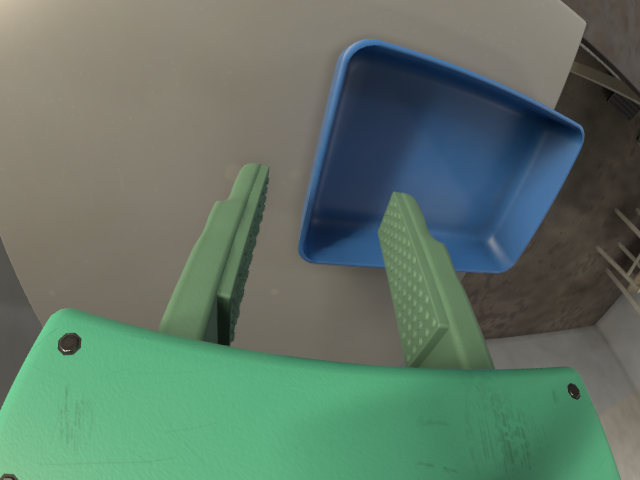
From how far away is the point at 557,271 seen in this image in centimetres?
181.1

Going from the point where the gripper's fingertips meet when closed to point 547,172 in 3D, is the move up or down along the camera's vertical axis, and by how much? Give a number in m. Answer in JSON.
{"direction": "up", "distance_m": 0.023}

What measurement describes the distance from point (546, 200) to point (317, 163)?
0.513 ft

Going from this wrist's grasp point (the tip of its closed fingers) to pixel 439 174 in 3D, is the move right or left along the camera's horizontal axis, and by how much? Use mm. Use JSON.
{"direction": "right", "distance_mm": 72}

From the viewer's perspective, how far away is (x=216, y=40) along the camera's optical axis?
13.3 centimetres

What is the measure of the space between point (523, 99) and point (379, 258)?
0.122 metres

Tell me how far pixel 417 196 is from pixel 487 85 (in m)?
0.086

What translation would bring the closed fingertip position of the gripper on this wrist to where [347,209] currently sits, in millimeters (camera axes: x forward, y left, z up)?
(59, -14, -3)

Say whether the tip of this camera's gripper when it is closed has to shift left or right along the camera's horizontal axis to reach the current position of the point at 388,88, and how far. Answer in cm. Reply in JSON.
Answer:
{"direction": "right", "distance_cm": 3.3}

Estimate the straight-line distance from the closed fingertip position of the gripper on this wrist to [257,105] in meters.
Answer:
0.060

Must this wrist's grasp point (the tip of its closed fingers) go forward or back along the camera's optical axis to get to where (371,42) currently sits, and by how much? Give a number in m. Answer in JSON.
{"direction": "back", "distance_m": 0.031}

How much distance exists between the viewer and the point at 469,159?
0.625 ft

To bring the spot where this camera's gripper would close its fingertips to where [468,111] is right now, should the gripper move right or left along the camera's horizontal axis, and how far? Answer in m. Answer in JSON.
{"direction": "right", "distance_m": 0.083}

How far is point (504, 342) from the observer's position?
7.197 feet

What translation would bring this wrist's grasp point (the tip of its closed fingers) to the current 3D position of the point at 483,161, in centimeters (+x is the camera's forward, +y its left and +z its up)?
(4.8, -10.3, 2.9)

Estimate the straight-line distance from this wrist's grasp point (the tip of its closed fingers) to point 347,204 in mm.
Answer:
58

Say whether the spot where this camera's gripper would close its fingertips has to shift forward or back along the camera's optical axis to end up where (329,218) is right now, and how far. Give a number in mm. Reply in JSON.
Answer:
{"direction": "forward", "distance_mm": 60}

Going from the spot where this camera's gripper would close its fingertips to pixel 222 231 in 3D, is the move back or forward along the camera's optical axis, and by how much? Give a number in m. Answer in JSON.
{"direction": "back", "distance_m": 0.057}

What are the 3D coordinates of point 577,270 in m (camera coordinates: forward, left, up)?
(1.862, -1.837, -0.218)

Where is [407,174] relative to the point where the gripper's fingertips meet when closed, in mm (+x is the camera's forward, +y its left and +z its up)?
(48, -50, 17)
